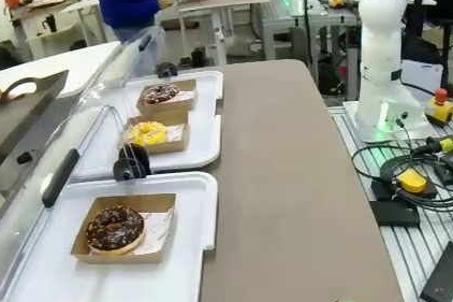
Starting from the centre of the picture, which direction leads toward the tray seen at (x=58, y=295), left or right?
left
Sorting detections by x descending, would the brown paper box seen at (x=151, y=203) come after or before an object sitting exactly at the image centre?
after
